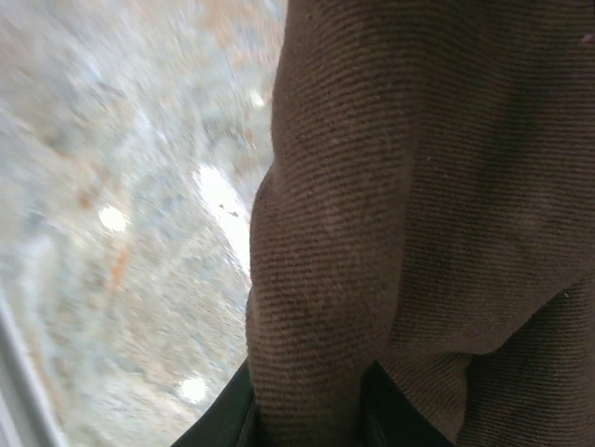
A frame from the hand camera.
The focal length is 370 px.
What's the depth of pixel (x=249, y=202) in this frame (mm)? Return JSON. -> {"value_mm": 167}
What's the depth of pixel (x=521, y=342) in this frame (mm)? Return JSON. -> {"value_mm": 126}
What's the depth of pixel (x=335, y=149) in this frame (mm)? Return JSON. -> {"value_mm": 72}
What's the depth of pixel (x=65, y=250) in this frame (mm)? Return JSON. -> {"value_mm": 210}
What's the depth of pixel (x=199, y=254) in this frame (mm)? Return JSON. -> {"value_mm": 178}
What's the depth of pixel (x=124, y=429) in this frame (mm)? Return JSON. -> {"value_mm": 206}
